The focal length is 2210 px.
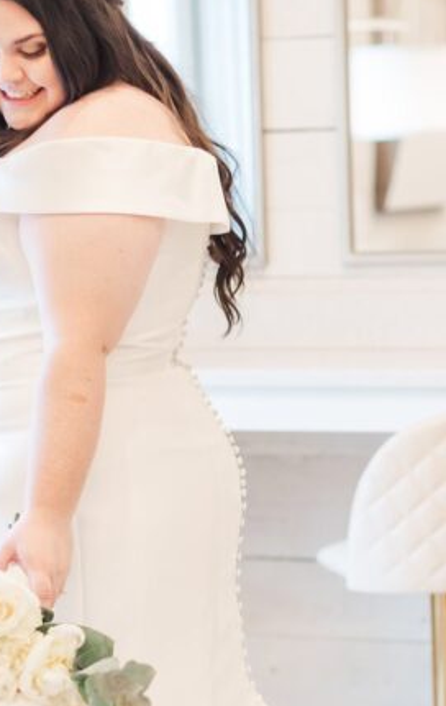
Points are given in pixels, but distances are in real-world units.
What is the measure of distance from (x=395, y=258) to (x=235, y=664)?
5.92ft

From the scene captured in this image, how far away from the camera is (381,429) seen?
159 inches

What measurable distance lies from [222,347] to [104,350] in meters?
2.00

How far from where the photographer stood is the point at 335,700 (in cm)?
462

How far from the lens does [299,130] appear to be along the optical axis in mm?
4535

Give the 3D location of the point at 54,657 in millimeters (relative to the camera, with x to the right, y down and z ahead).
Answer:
(-175, 315, 2283)

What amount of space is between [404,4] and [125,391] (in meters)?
1.93

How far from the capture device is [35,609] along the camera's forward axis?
7.66 feet

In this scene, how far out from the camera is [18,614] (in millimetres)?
2301

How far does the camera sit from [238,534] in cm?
280

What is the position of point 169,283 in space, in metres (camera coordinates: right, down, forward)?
(-0.06, -0.08, 2.70)

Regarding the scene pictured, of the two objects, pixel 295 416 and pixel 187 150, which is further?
pixel 295 416

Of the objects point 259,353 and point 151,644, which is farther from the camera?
point 259,353

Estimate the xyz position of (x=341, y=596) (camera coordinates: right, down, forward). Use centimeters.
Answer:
(25, 51, 461)

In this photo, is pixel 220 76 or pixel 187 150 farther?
pixel 220 76

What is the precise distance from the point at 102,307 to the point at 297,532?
6.99ft

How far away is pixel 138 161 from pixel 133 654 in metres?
0.59

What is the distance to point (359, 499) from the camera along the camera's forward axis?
3.81m

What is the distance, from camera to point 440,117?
14.3 ft

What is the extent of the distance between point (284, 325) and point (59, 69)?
193 centimetres

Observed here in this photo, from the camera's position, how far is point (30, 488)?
2533 mm
